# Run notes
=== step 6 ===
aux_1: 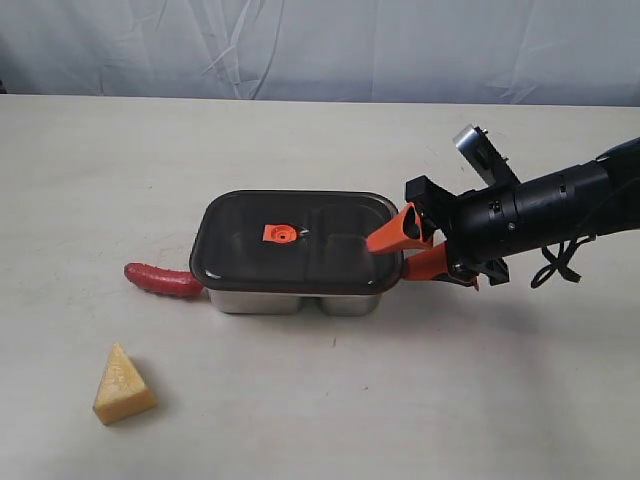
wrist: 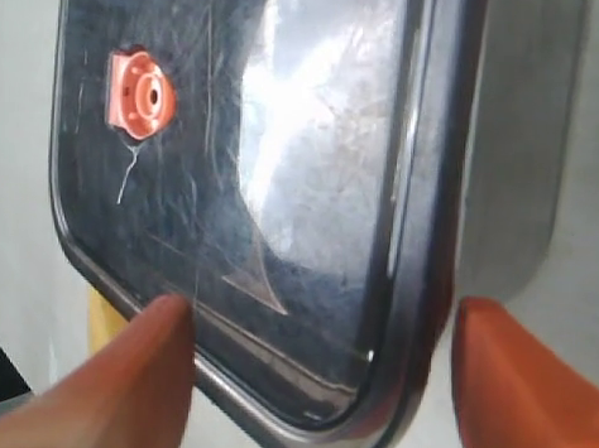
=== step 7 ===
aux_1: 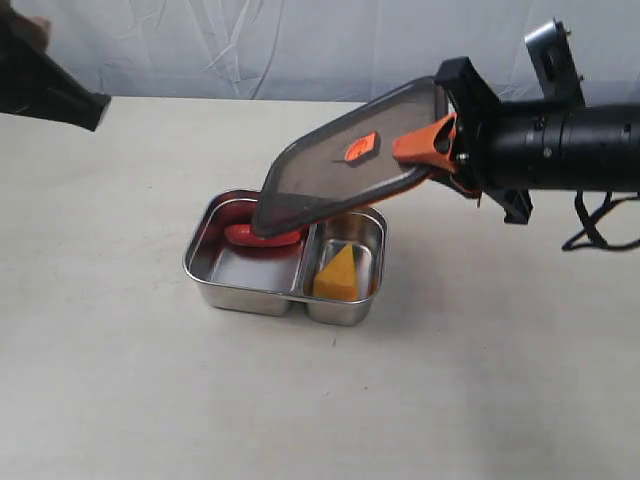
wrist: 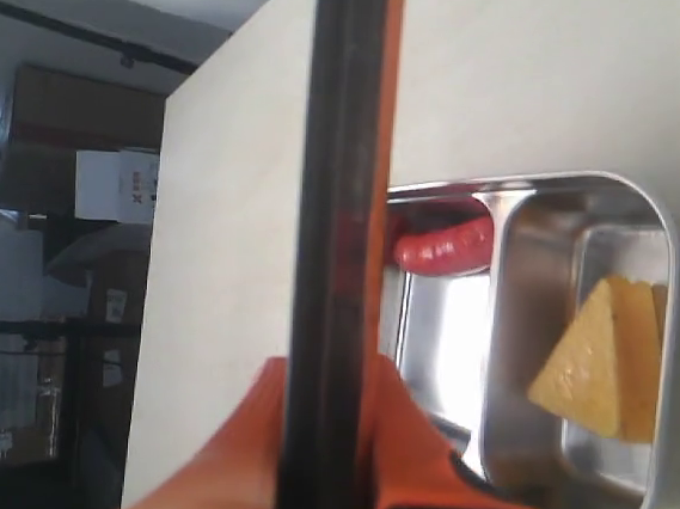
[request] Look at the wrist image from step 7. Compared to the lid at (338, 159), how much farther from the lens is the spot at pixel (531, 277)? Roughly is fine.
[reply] 0.21m
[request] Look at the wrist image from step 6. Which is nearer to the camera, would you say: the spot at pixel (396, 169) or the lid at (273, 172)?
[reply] the spot at pixel (396, 169)
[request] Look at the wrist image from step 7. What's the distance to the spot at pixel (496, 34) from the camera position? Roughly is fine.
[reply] 0.37m
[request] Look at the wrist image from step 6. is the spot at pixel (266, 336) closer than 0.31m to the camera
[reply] yes
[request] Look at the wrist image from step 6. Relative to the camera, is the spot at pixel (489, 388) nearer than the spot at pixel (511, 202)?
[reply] yes
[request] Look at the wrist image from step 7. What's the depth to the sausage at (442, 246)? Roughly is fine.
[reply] 0.35m
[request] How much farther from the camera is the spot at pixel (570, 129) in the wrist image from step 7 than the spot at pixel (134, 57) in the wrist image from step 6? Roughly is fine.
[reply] 0.12m
